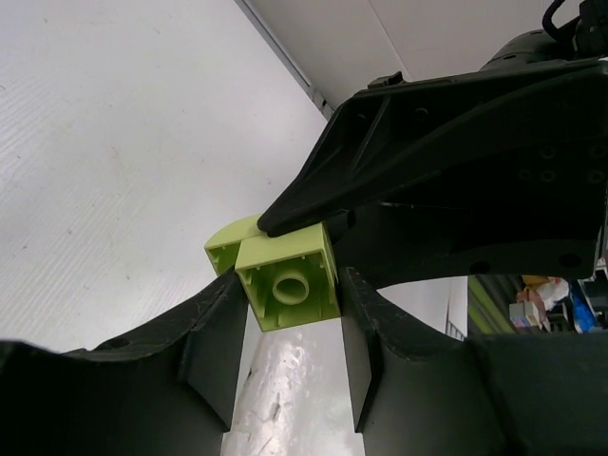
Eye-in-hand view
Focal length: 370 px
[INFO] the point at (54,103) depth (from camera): 334 millimetres
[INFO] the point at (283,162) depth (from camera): 564 millimetres
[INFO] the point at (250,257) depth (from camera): 132 millimetres
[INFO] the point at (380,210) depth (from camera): 192 millimetres
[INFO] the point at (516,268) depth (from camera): 155 millimetres
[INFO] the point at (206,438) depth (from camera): 96 millimetres
